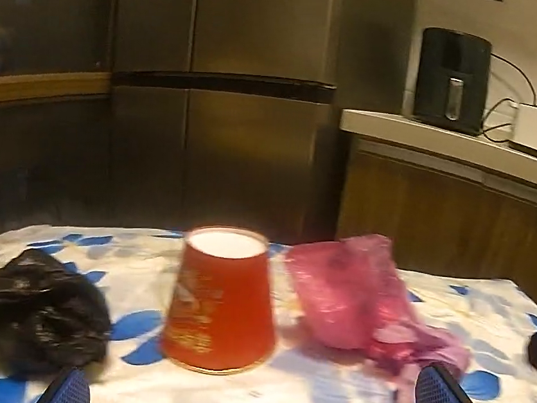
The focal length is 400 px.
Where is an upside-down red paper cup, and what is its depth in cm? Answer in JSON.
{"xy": [219, 309], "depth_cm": 23.4}
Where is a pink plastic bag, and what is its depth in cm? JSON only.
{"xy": [351, 301], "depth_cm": 26.2}
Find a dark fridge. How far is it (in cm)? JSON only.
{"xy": [228, 35], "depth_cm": 79.5}
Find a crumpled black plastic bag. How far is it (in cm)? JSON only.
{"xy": [29, 314], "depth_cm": 20.0}
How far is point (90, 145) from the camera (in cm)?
117.4
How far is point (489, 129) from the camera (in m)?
1.026
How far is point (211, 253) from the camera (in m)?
0.223
